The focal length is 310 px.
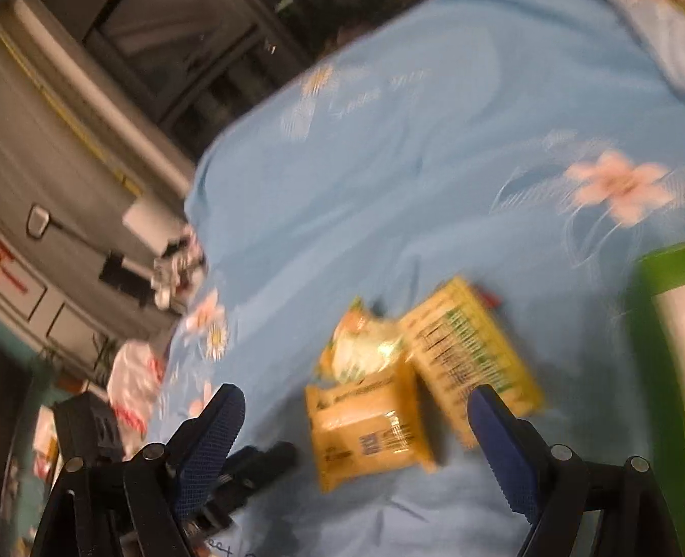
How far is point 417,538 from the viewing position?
131mm

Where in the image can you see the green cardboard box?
(653,320)

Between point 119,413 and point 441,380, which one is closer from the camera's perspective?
point 441,380

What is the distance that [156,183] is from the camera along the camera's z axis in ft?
3.643

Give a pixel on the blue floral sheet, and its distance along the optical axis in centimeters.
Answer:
(409, 157), 40.9 centimeters

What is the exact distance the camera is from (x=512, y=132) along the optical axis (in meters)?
0.317

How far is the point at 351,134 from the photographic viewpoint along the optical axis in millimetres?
441

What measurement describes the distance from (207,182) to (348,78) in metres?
0.348

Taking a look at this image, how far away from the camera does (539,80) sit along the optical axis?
0.996 feet

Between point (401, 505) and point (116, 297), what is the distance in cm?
201.8

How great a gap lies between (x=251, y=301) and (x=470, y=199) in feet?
0.962

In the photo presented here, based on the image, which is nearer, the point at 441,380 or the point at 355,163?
the point at 441,380

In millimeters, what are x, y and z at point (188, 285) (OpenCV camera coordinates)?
(-355, 12, 662)

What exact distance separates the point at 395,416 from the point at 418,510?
63mm

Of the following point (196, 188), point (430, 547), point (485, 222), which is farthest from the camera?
point (196, 188)

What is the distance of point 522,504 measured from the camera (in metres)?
0.055

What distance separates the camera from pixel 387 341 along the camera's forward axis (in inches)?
8.50

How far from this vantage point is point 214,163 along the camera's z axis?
0.575 meters

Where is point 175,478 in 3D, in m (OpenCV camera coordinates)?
(-0.044, 0.050, 0.060)
